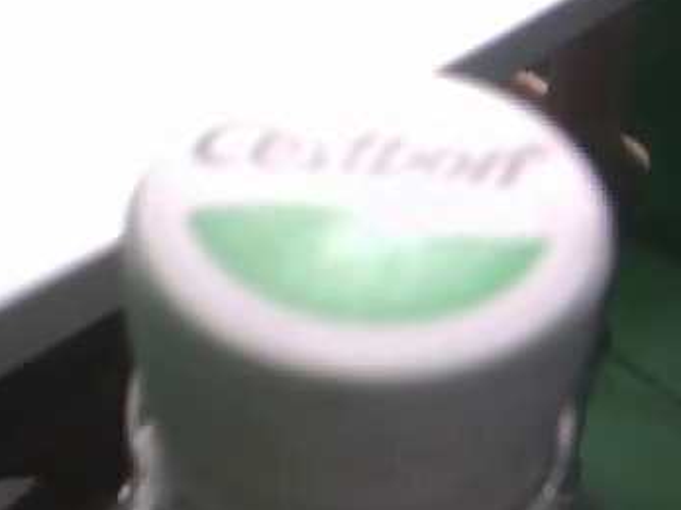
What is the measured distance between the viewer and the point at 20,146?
22.1 centimetres

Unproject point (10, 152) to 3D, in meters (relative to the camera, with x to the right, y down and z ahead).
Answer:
(-0.072, -0.022, 0.220)

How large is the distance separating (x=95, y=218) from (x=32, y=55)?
7.8 cm

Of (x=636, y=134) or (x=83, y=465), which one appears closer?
(x=83, y=465)

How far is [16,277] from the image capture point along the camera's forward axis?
185 mm

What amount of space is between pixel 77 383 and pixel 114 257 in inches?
1.49

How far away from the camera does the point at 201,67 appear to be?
0.816 feet

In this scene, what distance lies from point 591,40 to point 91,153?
17.5cm

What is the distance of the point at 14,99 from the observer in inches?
9.37

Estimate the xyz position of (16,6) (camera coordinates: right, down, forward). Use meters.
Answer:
(-0.088, -0.068, 0.276)

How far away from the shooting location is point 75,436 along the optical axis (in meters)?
0.224

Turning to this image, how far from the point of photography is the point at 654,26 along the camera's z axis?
0.333 meters

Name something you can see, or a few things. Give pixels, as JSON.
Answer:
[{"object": "water bottle", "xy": [371, 254]}]

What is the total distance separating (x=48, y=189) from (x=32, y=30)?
77mm

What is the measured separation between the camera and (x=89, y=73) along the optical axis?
24.7 centimetres

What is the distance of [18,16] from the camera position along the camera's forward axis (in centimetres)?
27.2
